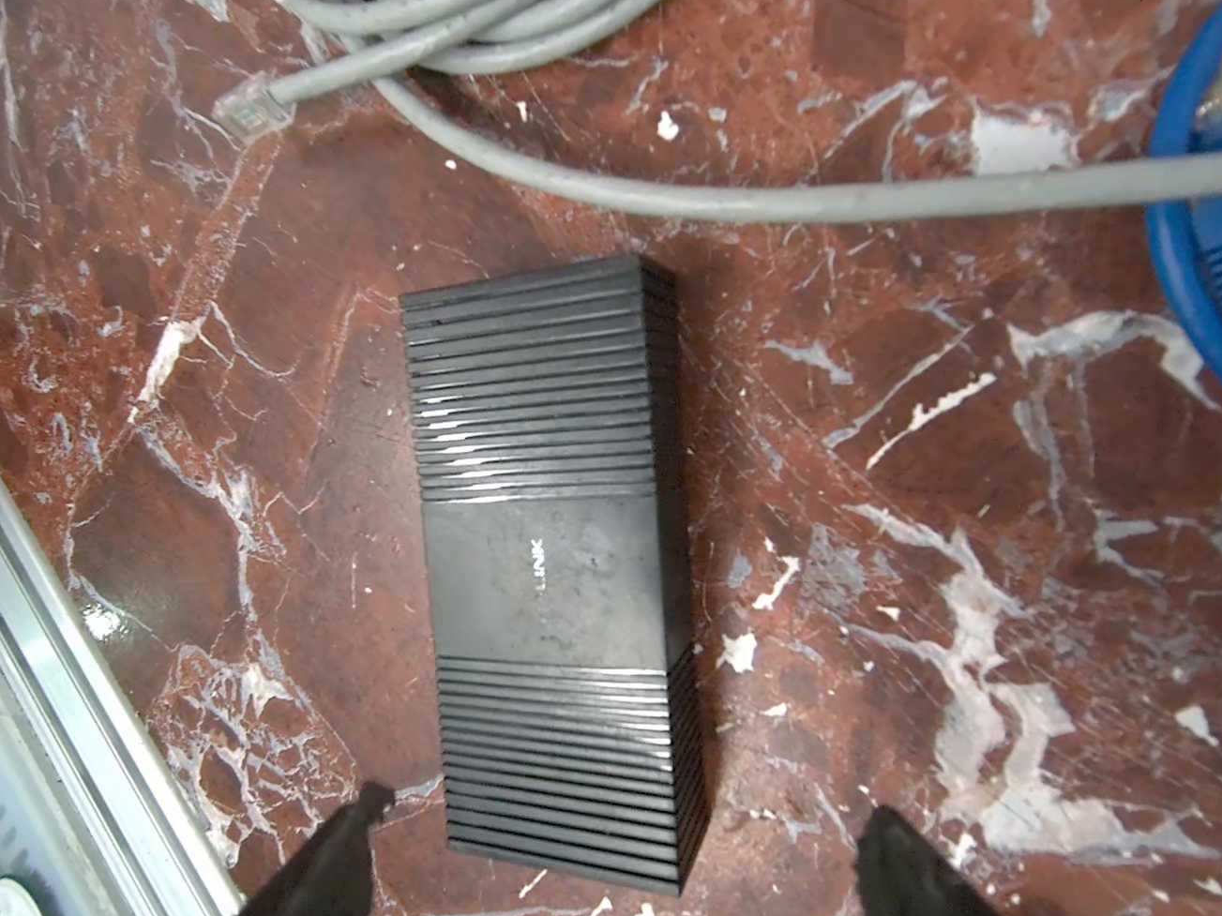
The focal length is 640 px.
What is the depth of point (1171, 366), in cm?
12.9
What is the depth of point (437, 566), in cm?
16.6
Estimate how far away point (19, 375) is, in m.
0.267
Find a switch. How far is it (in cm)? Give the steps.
Location: (558, 567)
Endpoints: (536, 272), (572, 872)
Apparent size = sqrt((572 - 536)^2 + (872 - 272)^2) = 601 px
Physical size ≈ 13.7 cm
Depth = focal length * physical size / apparent size = 640 * 13.7 / 601 = 14.6 cm
